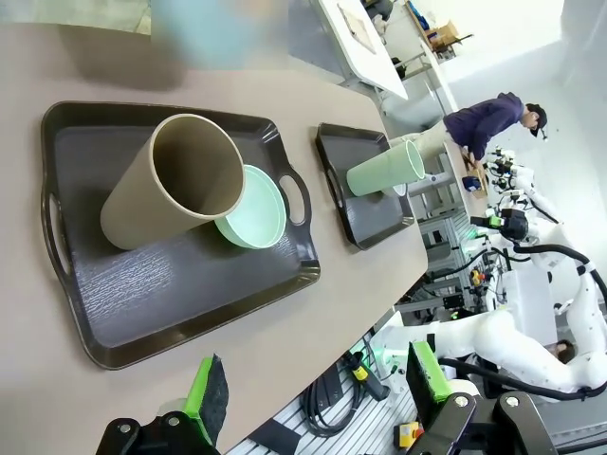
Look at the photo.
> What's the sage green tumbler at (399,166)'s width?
Best guess: 7.3 cm.
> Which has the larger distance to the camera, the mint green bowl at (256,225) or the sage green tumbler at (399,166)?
The sage green tumbler, I'd say.
